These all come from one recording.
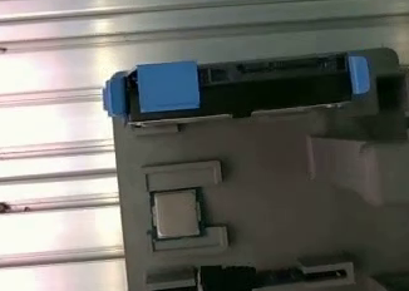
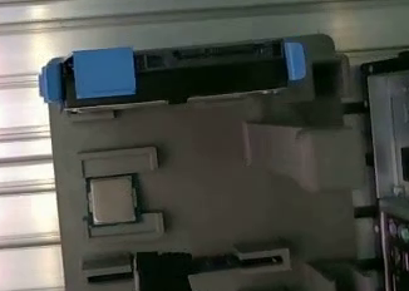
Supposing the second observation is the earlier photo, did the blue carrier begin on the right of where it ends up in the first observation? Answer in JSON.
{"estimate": "no"}
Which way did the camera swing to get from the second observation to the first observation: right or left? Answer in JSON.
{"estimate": "left"}
